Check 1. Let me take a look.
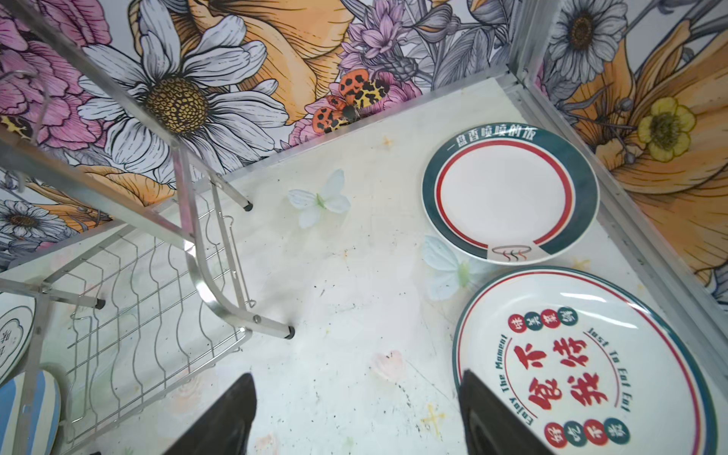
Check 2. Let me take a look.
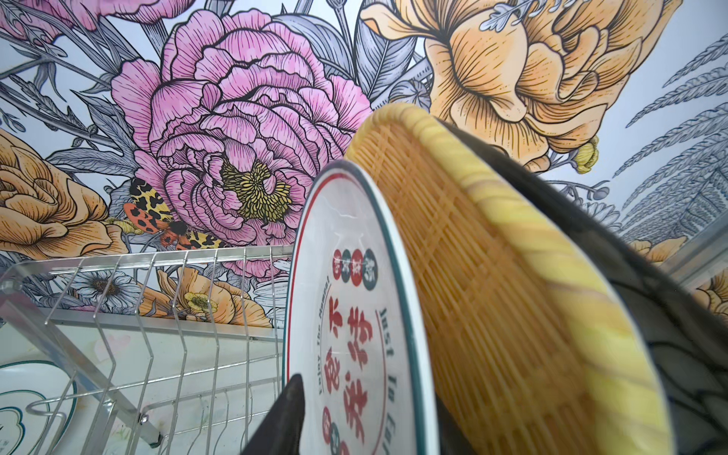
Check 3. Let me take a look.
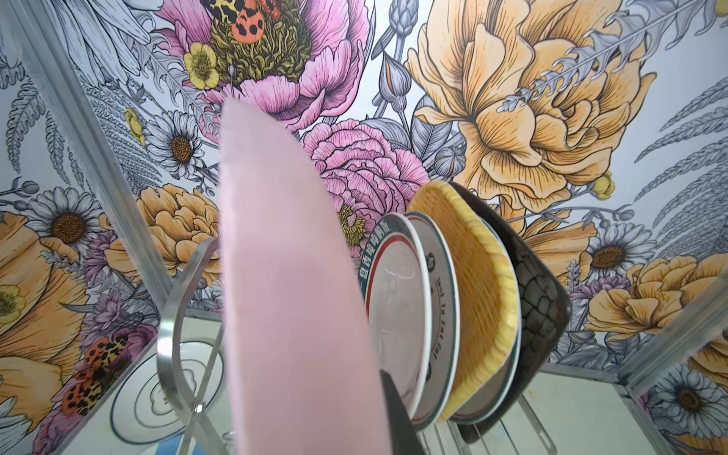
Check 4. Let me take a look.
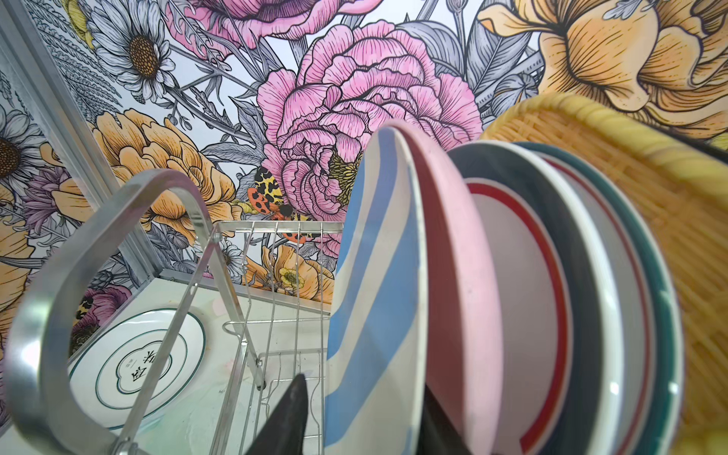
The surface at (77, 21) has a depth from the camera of three hundred thirty-nine millimetres.
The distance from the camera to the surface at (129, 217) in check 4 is one hundred thirty-eight millimetres.
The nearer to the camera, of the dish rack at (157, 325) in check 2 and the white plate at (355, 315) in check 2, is the white plate.
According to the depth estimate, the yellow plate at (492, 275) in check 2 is eighty-two millimetres from the camera.
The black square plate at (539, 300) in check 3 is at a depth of one hundred seventy-five millimetres.
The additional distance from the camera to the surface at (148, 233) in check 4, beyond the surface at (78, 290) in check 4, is four hundred forty-eight millimetres.
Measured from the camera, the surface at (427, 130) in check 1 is four hundred thirty millimetres away.
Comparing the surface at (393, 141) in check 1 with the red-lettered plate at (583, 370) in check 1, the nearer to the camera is the red-lettered plate at (583, 370) in check 1.
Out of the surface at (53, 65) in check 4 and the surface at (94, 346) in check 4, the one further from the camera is the surface at (94, 346) in check 4.
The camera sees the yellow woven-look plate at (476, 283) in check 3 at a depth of two hundred three millimetres.
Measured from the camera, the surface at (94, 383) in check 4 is four hundred eighteen millimetres away.
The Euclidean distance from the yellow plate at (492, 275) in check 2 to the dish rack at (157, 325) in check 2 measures six hundred twenty-eight millimetres.
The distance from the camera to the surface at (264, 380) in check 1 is three hundred thirty-three millimetres.
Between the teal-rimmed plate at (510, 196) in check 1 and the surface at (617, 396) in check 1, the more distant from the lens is the teal-rimmed plate at (510, 196) in check 1.
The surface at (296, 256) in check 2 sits one hundred eighty-eight millimetres from the camera.
